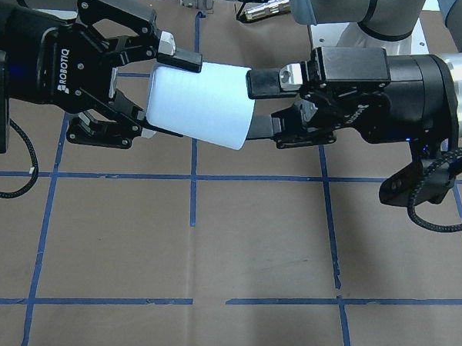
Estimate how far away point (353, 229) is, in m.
0.936
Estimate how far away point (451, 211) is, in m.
0.961
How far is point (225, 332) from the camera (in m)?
0.830
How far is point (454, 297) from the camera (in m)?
0.873
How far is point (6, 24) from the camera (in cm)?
41.8
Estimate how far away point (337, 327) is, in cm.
83.7
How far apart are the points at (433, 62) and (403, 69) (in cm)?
3.8
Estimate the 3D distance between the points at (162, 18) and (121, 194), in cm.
46.1
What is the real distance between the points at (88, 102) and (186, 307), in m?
0.453
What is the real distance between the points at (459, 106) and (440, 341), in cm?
50.3
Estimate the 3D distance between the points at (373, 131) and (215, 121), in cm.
13.5
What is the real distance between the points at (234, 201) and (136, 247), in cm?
18.9
